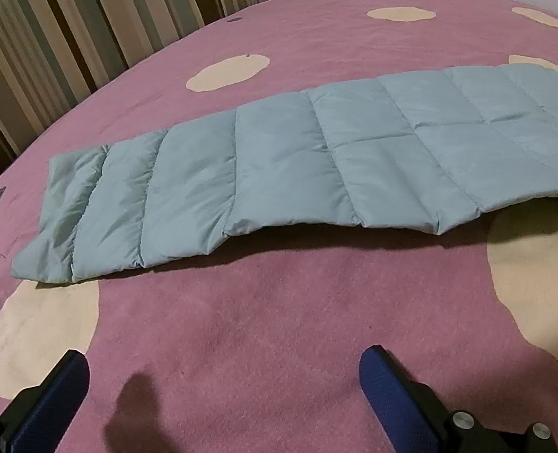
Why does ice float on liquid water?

Ice floats because it is less dense than liquid water.

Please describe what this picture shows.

A pale blue quilted item lies across a pink fabric surface with cream spots, with two dark gripper fingers visible at the bottom and a striped area in the upper left corner.

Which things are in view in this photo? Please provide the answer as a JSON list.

["pale blue quilted item", "pink fabric with cream spots", "dark gripper fingers", "striped background"]

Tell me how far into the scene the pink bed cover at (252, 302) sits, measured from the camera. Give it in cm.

Approx. 12.6cm

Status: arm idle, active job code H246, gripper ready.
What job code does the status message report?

Job code H246

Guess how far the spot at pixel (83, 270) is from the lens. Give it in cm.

Approx. 15.2cm

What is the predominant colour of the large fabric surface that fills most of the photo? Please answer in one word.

Pink

